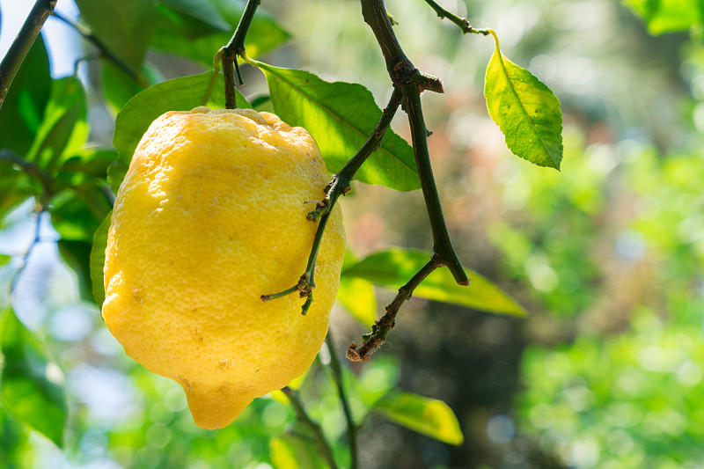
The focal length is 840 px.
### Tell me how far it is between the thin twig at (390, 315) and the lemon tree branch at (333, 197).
About 0.042 m

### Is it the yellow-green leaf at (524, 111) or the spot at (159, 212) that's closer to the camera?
The spot at (159, 212)

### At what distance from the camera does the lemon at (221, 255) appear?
About 0.257 m

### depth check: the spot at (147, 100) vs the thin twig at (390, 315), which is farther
The spot at (147, 100)

